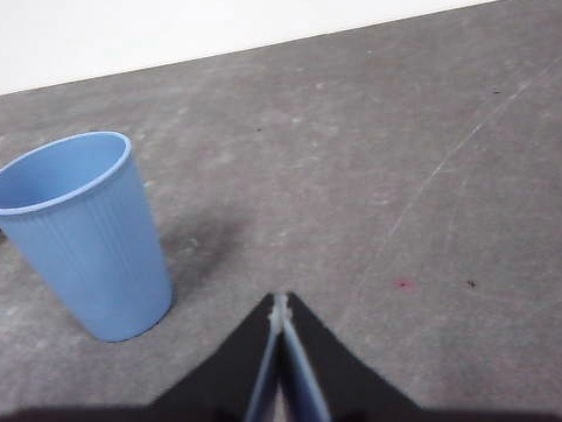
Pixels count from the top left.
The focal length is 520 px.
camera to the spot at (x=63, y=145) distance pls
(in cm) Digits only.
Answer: 31.3
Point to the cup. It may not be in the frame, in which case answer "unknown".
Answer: (x=83, y=232)
